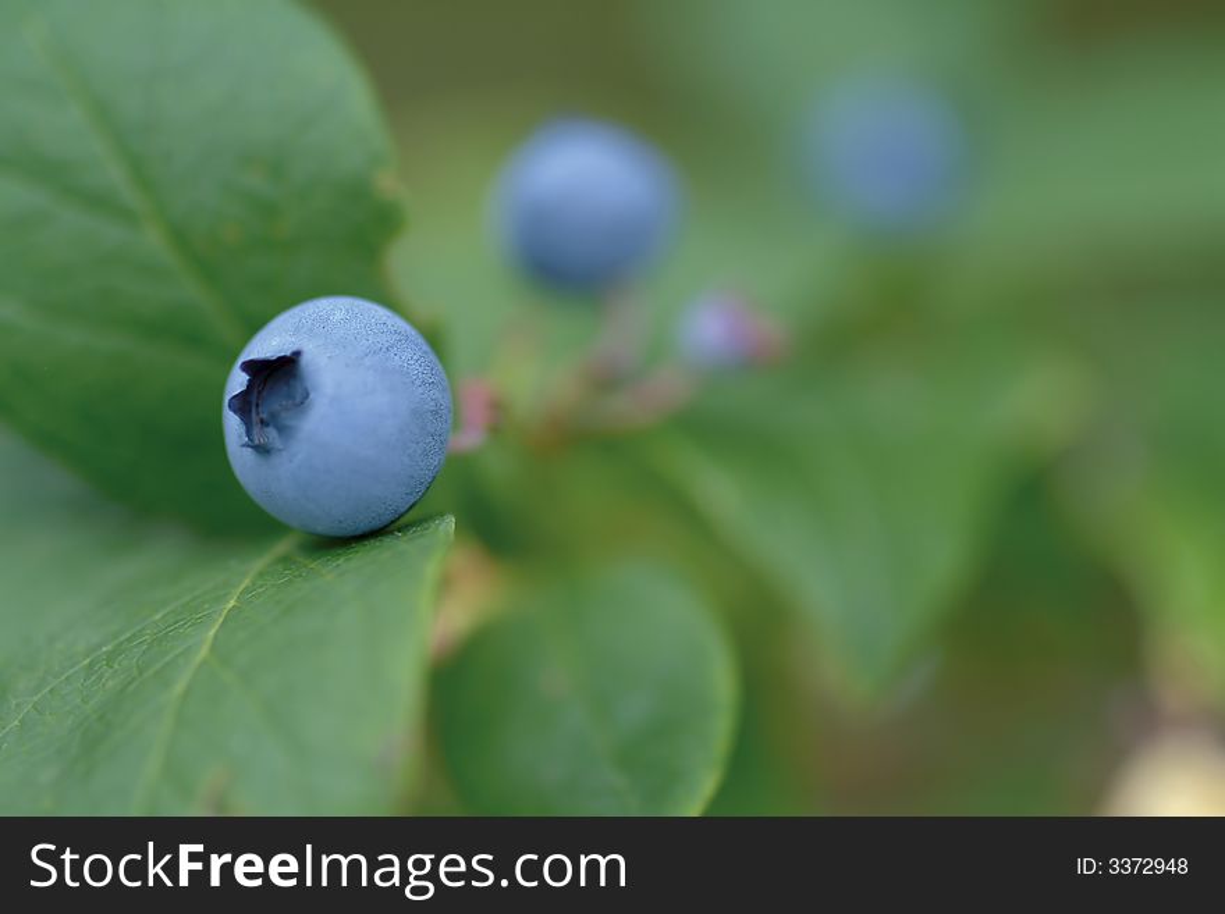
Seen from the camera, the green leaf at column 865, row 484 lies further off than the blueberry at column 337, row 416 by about 4.1 cm.
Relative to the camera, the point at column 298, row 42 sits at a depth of 9.0 cm.
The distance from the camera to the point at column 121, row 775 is 7.4 cm.
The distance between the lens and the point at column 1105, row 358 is 15.7 cm.
